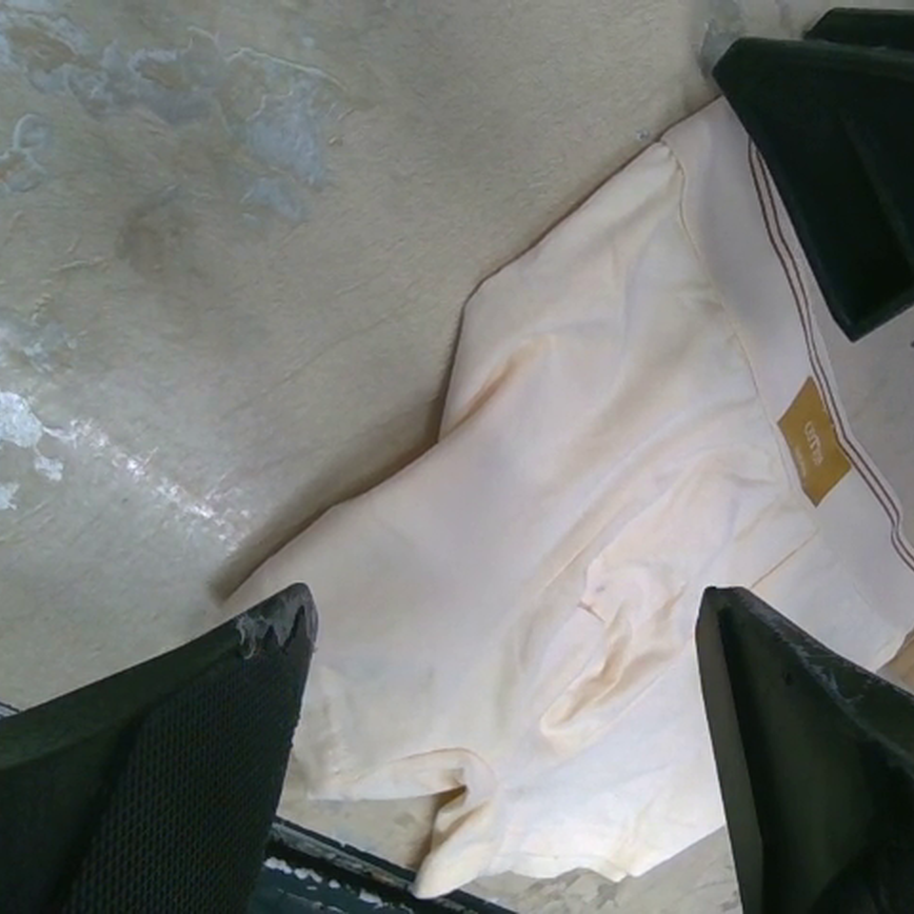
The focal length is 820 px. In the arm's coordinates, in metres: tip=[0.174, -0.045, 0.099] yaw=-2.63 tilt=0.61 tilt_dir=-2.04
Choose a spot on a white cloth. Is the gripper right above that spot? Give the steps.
White cloth: pixel (505, 576)
Where the gripper would land: (356, 408)
Error right in the picture ~ 0.043 m
Error up in the picture ~ -0.072 m
Picture right, in the arm's axes = (cos(yaw), sin(yaw)) = (cos(-2.63), sin(-2.63)) = (-0.872, -0.490)
Picture up, in the arm's axes = (-sin(yaw), cos(yaw)) = (0.490, -0.872)
Move = error right * picture right + error up * picture up = 0.043 * (-0.872, -0.490) + (-0.072) * (0.490, -0.872) = (-0.073, 0.042) m
Goal = tip + move = (0.174, -0.045) + (-0.073, 0.042) = (0.101, -0.003) m
Distance to move = sqrt((-0.073)**2 + 0.042**2) = 0.084 m
Lined up (within 0.02 m)? 0.084 >= 0.02, so no
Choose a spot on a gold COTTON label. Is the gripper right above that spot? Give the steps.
Gold COTTON label: pixel (819, 457)
Where the gripper would land: (356, 408)
Error right in the picture ~ 0.185 m
Error up in the picture ~ -0.063 m
Picture right, in the arm's axes = (cos(yaw), sin(yaw)) = (cos(-2.63), sin(-2.63)) = (-0.872, -0.490)
Picture up, in the arm's axes = (-sin(yaw), cos(yaw)) = (0.490, -0.872)
Move = error right * picture right + error up * picture up = 0.185 * (-0.872, -0.490) + (-0.063) * (0.490, -0.872) = (-0.192, -0.036) m
Goal = tip + move = (0.174, -0.045) + (-0.192, -0.036) = (-0.018, -0.081) m
Distance to move = sqrt((-0.192)**2 + (-0.036)**2) = 0.195 m
Lined up (within 0.02 m)? 0.195 >= 0.02, so no
